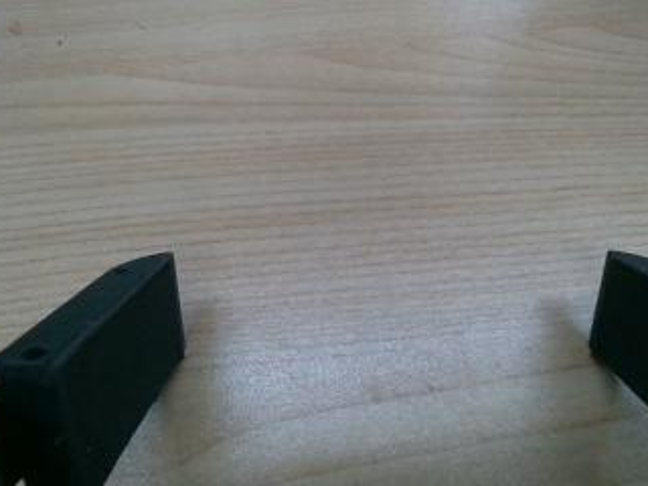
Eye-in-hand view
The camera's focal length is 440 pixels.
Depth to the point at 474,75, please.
13.6 cm.
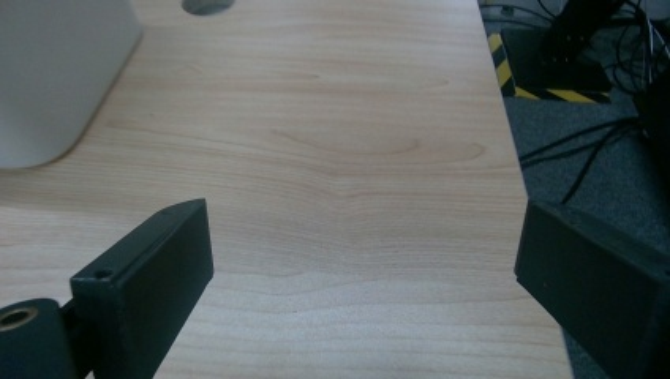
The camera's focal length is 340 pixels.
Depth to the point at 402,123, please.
23.7 cm.
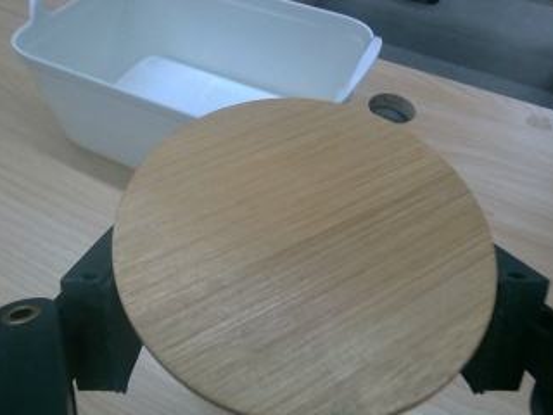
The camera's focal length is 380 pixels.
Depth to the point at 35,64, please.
26.2 cm.
